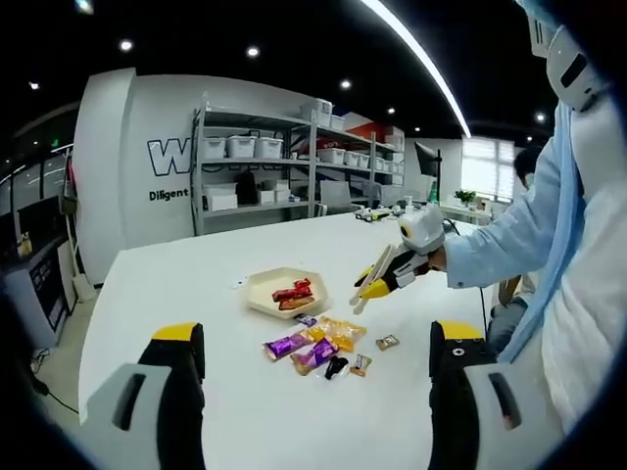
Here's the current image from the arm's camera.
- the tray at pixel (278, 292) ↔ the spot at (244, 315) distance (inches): 4
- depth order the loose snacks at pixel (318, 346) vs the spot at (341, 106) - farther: spot at (341, 106)
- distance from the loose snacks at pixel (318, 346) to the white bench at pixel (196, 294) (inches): 14
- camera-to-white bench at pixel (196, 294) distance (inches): 19
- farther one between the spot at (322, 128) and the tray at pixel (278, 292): spot at (322, 128)
